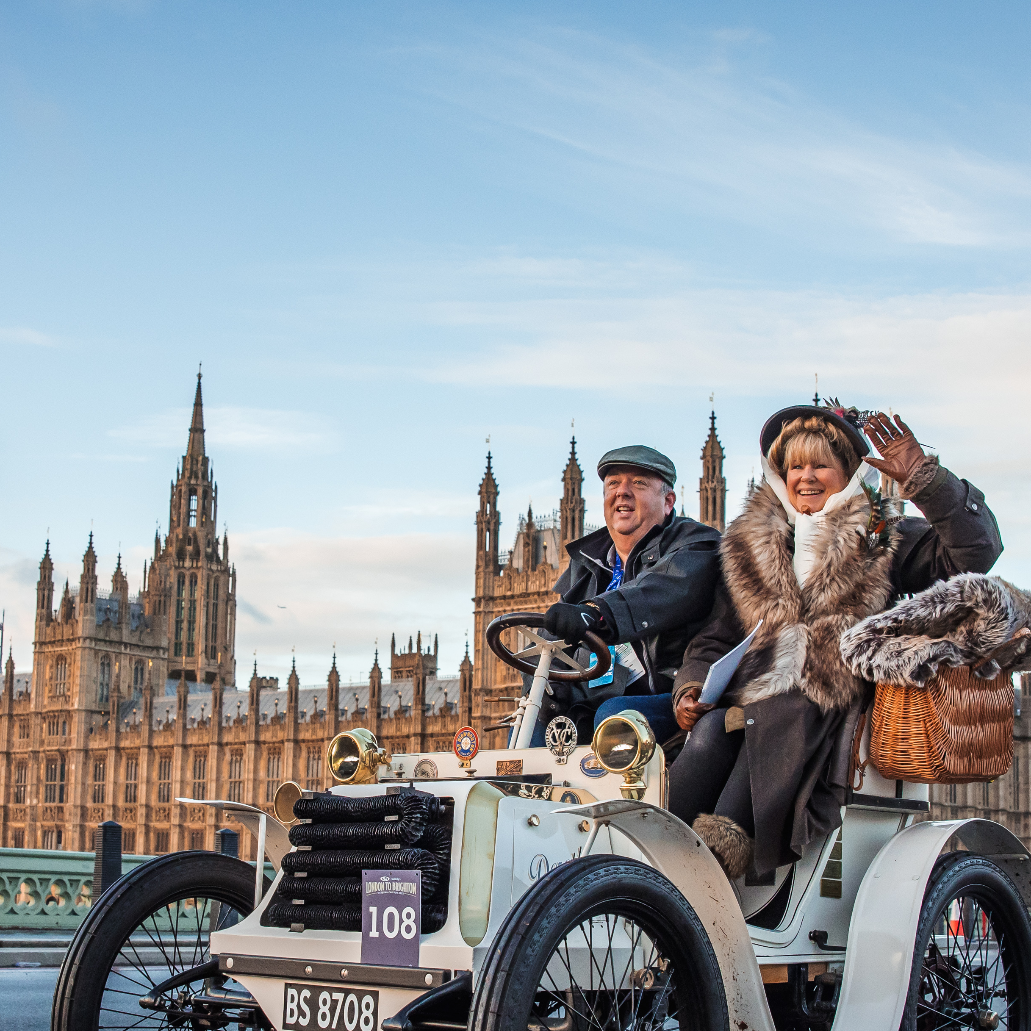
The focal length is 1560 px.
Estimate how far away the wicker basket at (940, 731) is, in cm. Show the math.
Endpoints: (870, 724), (1012, 724)
Real size ≈ 34.9 cm
Size in the image = 1012 - 870 = 142 px
Depth = focal length * real size / size in the image = 1560 * 34.9 / 142 = 383.4 cm
